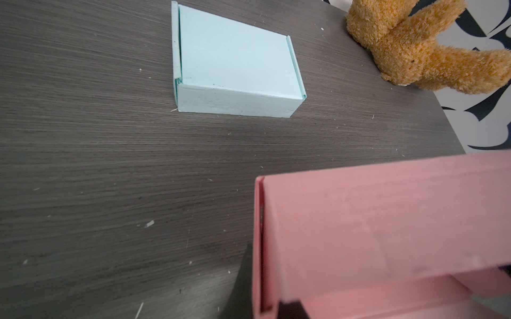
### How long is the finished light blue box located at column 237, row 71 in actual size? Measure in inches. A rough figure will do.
6

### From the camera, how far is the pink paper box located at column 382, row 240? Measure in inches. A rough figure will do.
2

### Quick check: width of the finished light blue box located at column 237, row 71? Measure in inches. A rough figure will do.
4

